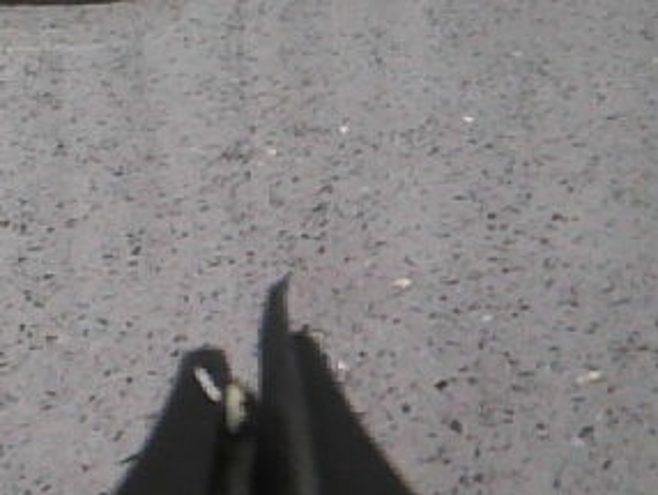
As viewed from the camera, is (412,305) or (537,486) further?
(412,305)

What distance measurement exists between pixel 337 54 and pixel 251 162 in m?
0.07

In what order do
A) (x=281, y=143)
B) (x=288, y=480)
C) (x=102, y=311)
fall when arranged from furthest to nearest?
(x=281, y=143) > (x=102, y=311) > (x=288, y=480)

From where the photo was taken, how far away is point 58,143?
31.0 centimetres

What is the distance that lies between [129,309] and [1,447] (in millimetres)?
45

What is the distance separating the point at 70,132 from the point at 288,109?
0.206 feet

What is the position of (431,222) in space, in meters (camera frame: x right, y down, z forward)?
(0.025, -0.006, 0.277)

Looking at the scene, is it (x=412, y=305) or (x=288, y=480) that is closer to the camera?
(x=288, y=480)

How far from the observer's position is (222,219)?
27.8 cm

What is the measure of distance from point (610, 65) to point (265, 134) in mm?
108

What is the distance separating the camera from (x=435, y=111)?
0.32m

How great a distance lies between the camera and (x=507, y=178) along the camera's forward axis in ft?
0.96

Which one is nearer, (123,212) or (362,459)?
(362,459)

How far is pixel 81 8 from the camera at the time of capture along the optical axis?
0.39 metres

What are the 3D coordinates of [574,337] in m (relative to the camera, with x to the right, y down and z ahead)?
(0.050, 0.018, 0.242)

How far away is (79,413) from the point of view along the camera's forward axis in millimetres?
224

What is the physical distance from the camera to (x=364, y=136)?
0.31 metres

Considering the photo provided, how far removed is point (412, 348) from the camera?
9.42 inches

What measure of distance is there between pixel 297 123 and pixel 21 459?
0.447 ft

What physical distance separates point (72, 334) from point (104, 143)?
82 millimetres

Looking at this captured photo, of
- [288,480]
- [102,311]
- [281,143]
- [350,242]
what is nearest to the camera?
[288,480]

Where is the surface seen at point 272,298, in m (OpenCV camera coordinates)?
(-0.012, 0.011, 0.242)

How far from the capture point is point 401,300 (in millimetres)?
252
